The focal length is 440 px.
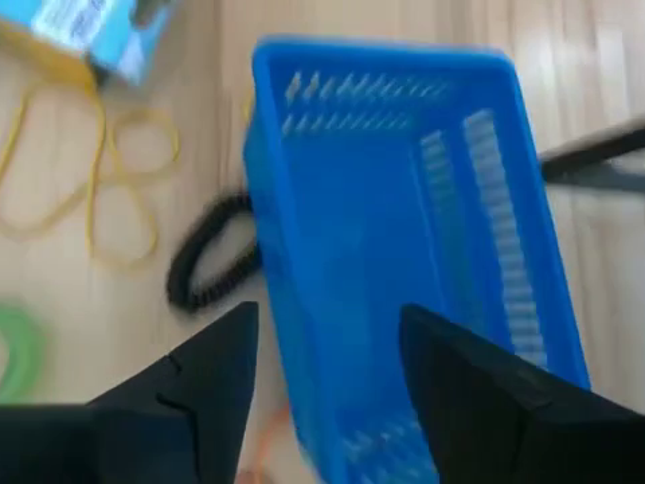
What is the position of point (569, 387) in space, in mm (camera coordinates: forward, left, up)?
(67, -37, -22)

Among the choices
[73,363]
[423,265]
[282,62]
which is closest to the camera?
[282,62]

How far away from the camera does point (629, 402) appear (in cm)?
25.0

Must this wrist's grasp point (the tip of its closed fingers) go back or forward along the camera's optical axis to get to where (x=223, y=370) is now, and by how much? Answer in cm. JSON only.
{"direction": "back", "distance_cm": 3.9}

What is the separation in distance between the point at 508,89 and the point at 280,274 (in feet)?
0.372

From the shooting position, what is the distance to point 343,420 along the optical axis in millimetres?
189

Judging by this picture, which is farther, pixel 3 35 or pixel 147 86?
pixel 147 86

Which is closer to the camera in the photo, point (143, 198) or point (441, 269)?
point (143, 198)

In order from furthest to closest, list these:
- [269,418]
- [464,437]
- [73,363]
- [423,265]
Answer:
1. [423,265]
2. [269,418]
3. [73,363]
4. [464,437]

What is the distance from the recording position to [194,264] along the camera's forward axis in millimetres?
173

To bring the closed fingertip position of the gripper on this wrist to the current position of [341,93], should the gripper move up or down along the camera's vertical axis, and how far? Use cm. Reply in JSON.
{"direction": "up", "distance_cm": 7.5}

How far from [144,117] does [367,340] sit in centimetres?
13.7

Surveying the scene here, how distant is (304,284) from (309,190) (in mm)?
82

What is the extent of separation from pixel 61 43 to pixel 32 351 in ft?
0.364

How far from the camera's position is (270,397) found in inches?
7.14

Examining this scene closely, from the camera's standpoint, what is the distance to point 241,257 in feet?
0.594

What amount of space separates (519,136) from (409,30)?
99mm

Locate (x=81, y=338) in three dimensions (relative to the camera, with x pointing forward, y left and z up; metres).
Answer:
(0.160, 0.092, -0.037)

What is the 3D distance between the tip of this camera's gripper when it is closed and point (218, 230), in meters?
0.088

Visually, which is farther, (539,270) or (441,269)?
(441,269)

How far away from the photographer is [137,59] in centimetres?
15.7

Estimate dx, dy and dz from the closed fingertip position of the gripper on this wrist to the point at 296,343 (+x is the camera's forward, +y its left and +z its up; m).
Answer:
(0.025, 0.012, -0.012)

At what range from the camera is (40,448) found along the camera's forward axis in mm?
32

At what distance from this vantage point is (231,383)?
76mm

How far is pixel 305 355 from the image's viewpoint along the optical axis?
4.89 inches

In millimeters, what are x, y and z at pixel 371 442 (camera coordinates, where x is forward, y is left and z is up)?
(184, -20, -85)

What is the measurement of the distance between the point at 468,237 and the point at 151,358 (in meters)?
0.145
